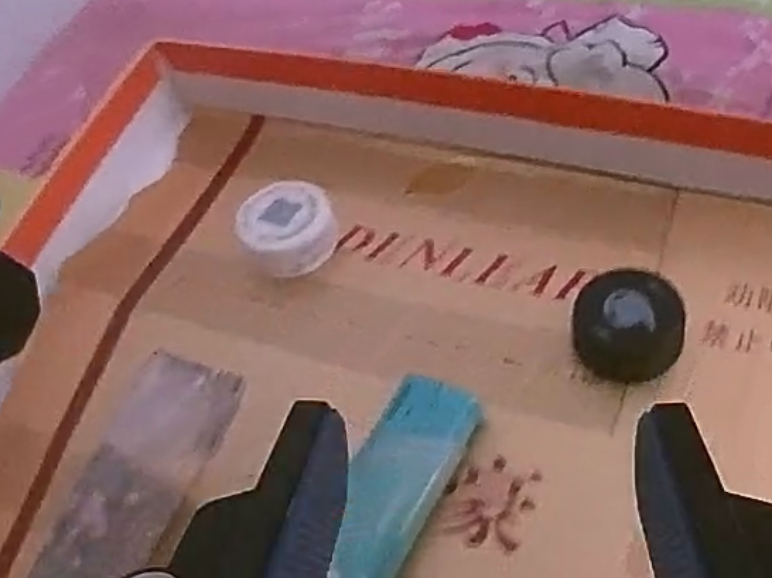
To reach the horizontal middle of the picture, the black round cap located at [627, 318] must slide left.
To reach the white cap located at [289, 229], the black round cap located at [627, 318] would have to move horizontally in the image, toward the left.
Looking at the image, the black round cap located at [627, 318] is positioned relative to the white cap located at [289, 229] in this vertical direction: down.
